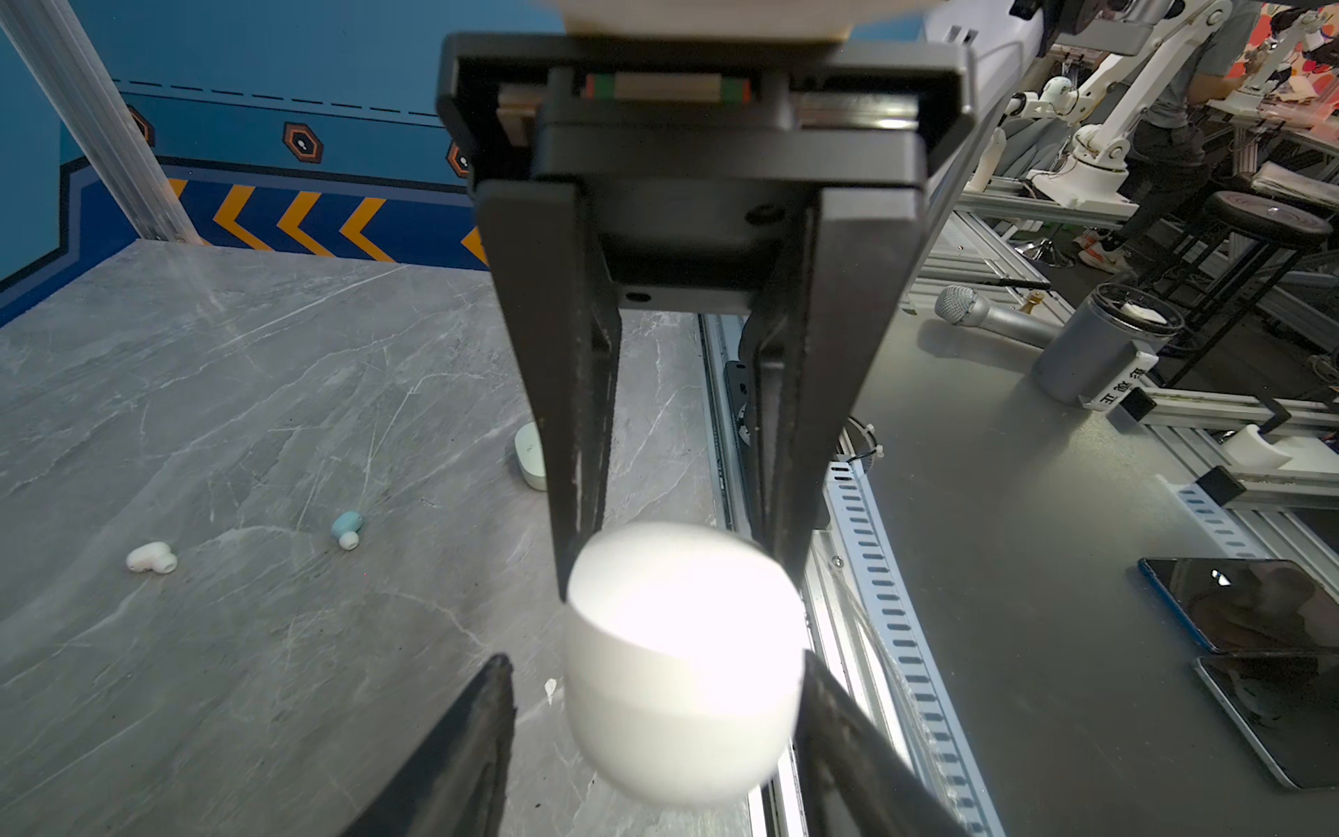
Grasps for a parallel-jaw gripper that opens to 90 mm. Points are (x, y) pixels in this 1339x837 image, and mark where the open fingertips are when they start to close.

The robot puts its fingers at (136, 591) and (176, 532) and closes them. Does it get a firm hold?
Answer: Yes

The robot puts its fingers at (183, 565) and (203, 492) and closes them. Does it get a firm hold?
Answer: No

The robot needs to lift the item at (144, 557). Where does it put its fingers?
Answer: [[146, 586], [168, 536]]

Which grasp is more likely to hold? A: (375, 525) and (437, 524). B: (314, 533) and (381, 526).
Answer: B

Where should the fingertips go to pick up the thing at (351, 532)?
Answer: [[317, 537], [376, 531]]

